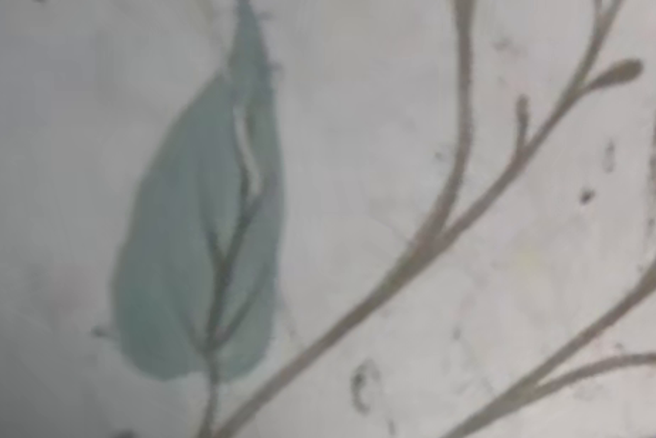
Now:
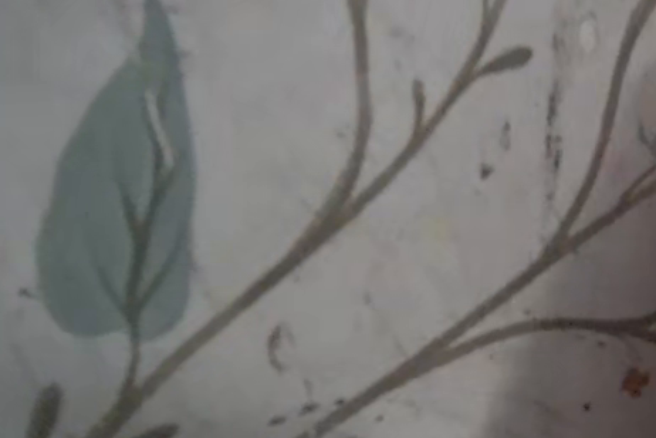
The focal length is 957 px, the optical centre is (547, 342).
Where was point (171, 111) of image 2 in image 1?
[260, 131]
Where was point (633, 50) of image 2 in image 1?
out of view
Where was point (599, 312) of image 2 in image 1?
out of view
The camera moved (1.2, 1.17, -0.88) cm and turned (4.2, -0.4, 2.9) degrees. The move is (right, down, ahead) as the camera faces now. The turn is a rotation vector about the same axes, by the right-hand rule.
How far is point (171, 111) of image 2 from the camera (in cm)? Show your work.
Same point in image 1: (260, 131)
Lens distortion: small, but non-square pixels can throw off triangulation
Estimated depth: about 9.7 cm
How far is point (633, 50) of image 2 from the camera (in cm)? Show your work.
Same point in image 1: out of view, so can't triangulate
Estimated depth: about 12.4 cm
